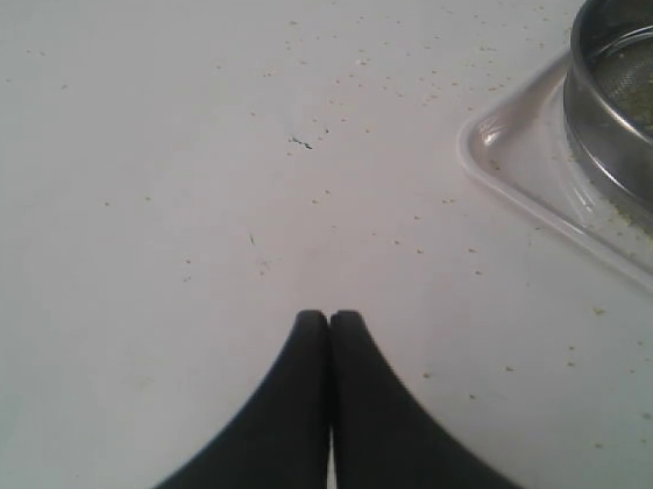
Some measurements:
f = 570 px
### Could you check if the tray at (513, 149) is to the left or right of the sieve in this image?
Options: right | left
left

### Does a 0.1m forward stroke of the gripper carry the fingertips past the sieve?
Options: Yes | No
No

